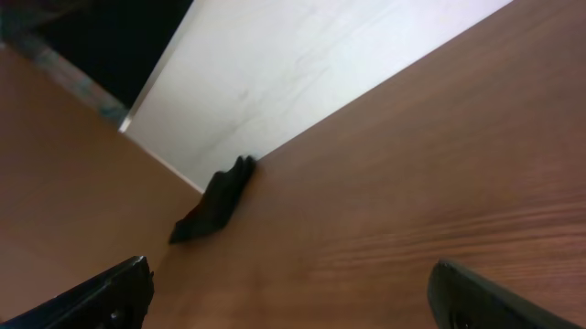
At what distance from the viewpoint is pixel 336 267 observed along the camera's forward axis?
349 millimetres

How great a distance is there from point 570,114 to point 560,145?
3.6cm

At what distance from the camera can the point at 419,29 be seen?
0.52 m

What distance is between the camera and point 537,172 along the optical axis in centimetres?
24.7

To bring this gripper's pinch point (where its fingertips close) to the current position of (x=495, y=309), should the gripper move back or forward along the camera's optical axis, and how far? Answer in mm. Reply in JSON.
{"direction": "back", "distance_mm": 29}

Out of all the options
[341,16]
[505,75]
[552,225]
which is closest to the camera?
[552,225]

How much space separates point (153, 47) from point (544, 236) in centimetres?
93.9

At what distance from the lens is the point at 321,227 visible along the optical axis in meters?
0.43

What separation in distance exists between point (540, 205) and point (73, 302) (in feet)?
0.96

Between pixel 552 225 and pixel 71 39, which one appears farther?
pixel 71 39

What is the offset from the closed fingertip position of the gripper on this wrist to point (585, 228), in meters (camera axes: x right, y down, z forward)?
(0.198, 0.009, 0.103)

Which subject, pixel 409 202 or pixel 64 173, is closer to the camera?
pixel 409 202

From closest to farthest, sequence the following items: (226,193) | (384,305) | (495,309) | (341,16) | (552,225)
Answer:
(495,309) → (552,225) → (384,305) → (341,16) → (226,193)

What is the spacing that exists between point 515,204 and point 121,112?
1.18 meters

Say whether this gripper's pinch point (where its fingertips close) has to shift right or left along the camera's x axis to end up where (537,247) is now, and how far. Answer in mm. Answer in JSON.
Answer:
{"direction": "right", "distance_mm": 177}

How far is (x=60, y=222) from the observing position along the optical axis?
84.0cm

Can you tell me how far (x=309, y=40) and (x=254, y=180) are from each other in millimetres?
390

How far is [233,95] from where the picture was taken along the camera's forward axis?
770 millimetres

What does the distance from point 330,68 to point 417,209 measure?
407 mm

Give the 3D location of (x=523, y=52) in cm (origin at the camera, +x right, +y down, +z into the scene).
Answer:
(28.3, -13.5, 35.8)

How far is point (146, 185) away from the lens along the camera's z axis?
3.415 ft

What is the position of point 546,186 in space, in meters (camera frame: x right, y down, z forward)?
(0.203, 0.019, 0.233)

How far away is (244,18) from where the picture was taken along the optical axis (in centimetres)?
61.4

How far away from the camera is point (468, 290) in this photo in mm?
75

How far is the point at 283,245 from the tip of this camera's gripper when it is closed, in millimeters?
387

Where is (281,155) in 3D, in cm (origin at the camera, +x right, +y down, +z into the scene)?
(-2.3, -2.0, 78.1)

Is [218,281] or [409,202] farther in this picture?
[218,281]
